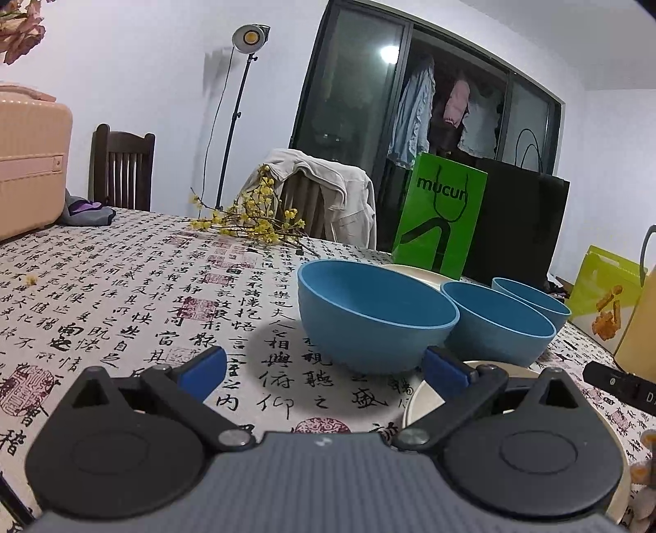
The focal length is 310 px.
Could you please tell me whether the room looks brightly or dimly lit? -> The room looks brightly lit.
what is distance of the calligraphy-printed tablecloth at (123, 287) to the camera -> 0.31 m
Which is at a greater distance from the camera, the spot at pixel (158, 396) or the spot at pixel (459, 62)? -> The spot at pixel (459, 62)
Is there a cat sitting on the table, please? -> No, there isn't.
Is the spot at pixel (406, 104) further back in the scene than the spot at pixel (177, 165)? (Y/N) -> Y
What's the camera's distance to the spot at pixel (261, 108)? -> 1.71 m
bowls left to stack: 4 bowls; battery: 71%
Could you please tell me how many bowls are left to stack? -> 4 bowls
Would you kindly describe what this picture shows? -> A black gripper is in front of a table with a calligraphy-printed cloth, blue bowls, yellow flowers and a green bag, with a wardrobe of hanging clothes behind.
